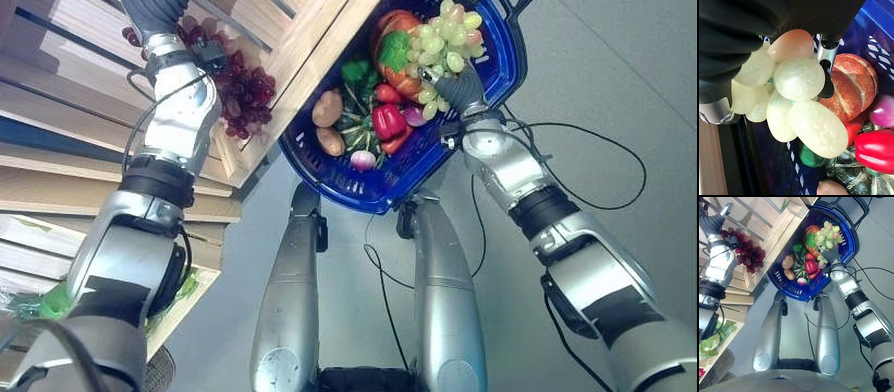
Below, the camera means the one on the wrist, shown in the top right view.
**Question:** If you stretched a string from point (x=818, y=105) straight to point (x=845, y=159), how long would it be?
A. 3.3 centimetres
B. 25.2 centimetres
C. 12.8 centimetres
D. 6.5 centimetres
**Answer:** B

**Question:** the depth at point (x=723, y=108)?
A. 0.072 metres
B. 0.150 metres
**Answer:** A

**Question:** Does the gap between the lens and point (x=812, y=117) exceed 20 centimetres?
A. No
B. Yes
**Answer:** A

